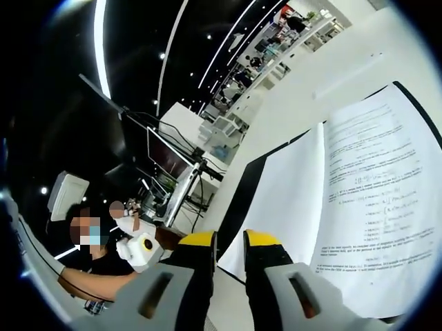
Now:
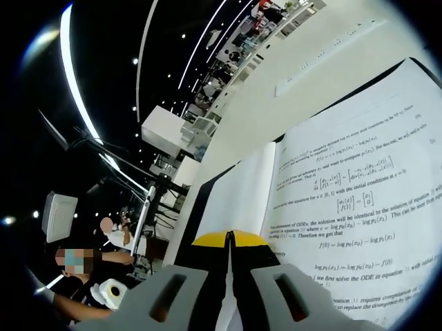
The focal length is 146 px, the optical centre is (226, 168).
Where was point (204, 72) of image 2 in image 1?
[224, 74]
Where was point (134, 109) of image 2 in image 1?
[155, 102]
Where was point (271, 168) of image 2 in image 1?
[326, 132]
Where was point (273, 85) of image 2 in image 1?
[311, 92]
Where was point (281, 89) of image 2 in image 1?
[319, 96]
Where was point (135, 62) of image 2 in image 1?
[161, 57]
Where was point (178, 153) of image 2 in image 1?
[194, 150]
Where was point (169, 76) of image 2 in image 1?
[191, 74]
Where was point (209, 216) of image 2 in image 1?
[274, 173]
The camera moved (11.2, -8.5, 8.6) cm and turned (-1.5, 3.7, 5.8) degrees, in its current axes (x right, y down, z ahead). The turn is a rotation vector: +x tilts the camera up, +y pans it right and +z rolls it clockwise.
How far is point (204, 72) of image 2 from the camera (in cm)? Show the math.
Same point in image 1: (224, 74)
Lens distortion: too large to triangulate
Estimated depth ≈ 454.7 cm
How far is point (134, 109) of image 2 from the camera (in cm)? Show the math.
Same point in image 1: (155, 102)
Lens distortion: too large to triangulate
Estimated depth ≈ 320.5 cm
